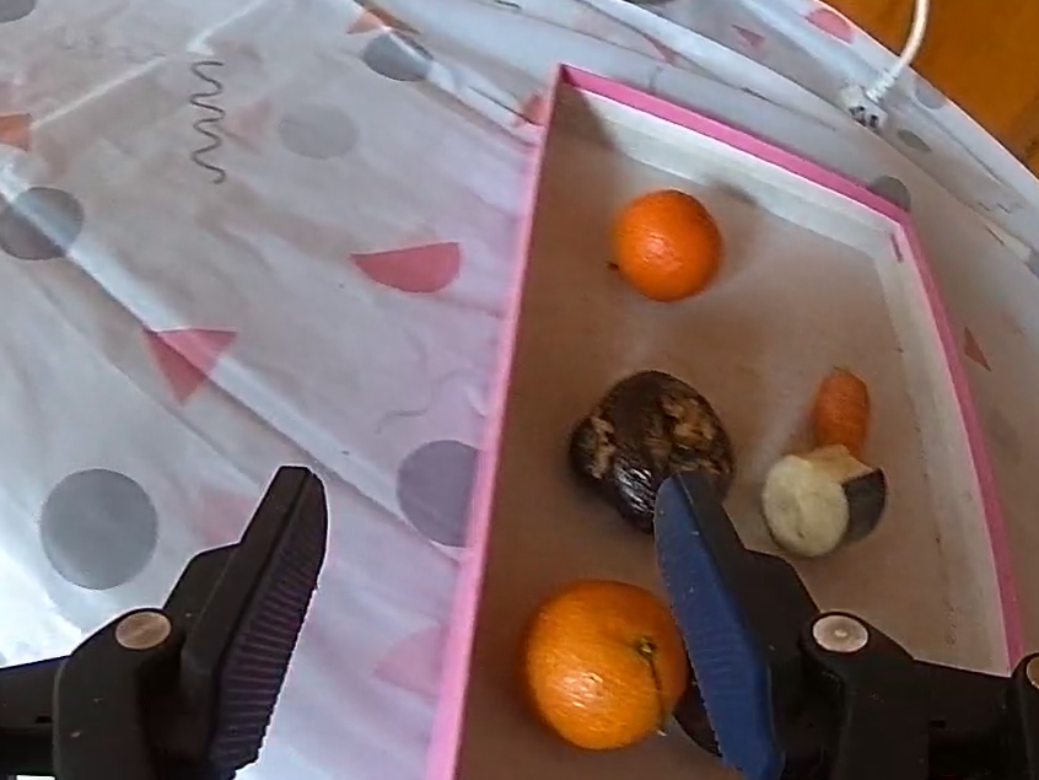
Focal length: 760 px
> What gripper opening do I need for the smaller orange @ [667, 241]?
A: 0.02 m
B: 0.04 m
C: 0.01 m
B: 0.04 m
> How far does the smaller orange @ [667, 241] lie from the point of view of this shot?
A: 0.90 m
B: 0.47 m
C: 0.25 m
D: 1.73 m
C: 0.25 m
